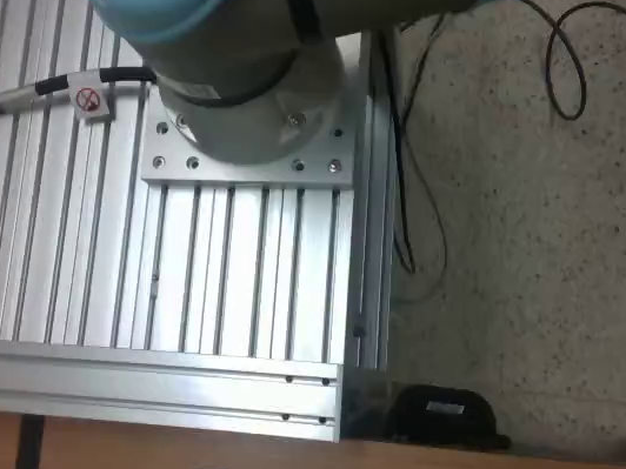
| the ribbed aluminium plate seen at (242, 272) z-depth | 23.3 in |
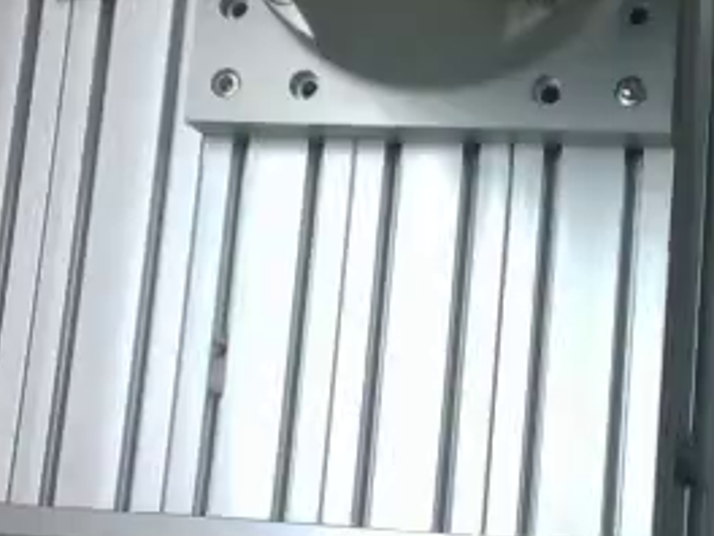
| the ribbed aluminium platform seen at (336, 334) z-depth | 23.8 in |
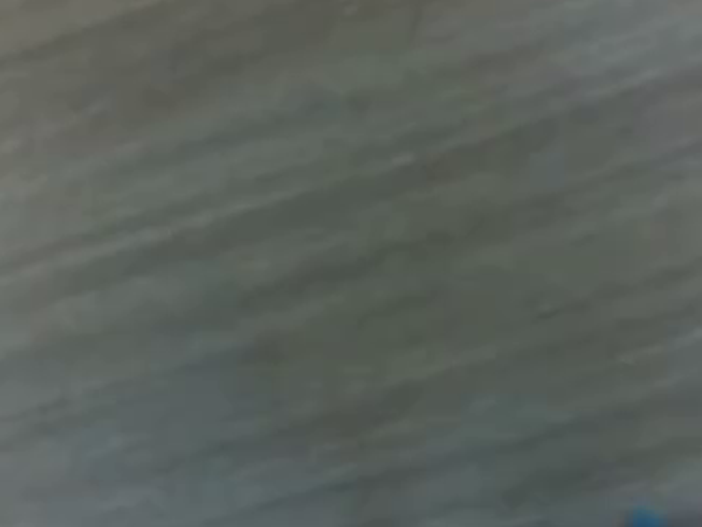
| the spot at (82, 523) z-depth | 7.0 in |
